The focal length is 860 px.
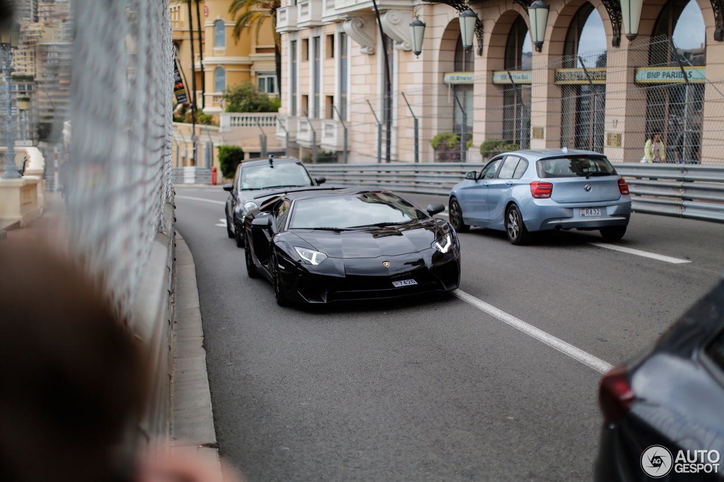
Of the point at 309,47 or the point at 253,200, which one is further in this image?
the point at 309,47

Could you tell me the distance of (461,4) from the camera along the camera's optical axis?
30.2m

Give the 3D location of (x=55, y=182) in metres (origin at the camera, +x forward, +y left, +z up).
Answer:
(1.42, 0.51, 0.10)

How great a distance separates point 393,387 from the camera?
6023 millimetres

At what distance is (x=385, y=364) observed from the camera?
21.9 ft

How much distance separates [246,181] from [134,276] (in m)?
13.3

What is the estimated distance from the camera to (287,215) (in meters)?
9.98

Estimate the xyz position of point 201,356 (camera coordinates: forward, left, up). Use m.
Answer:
(6.99, 1.31, -0.95)

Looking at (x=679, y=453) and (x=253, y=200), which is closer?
(x=679, y=453)

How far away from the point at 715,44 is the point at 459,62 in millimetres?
14905

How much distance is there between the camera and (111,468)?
139 cm

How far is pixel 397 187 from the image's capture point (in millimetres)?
28531

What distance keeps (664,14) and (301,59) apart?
29628mm

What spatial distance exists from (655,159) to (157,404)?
59.1 ft

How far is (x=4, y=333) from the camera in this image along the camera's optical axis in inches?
45.6

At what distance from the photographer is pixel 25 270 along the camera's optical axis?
1.18 meters

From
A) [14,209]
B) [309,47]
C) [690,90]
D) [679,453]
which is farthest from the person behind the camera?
[309,47]

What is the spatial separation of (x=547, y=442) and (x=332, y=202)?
225 inches

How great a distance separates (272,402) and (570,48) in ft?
75.8

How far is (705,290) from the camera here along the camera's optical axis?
30.2ft

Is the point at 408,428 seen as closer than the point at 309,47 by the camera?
Yes

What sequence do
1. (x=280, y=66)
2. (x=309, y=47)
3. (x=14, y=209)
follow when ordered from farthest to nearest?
1. (x=280, y=66)
2. (x=309, y=47)
3. (x=14, y=209)

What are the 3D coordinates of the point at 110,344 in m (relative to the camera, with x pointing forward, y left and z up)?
(1.34, 0.39, -0.16)
